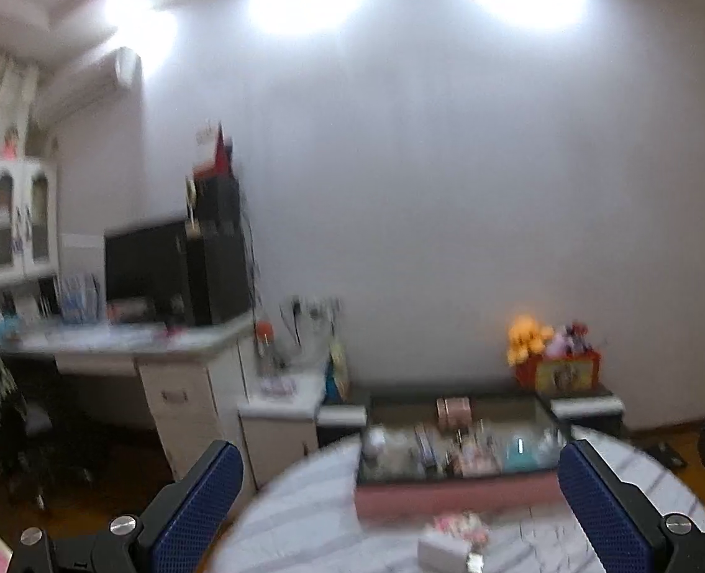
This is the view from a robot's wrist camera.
**Question:** Please tell me the depth of point (x=197, y=122) as seen from the camera.
**Answer:** 1.59 meters

**Question:** Compute the depth difference, point (x=111, y=424) minus point (x=423, y=397).
**Answer:** 1.35 meters

**Question:** i need the depth for point (x=441, y=196)
**Answer:** 1.45 meters

**Question:** At what distance from the camera does point (x=292, y=79) appear?
**Answer:** 1.50 meters

**Question:** Tell me how far into the scene point (x=371, y=137) sits, measured from the camera.
**Answer:** 1.47 meters

**Question:** What's the range from the camera to point (x=369, y=252)?
**Answer:** 1.52 meters

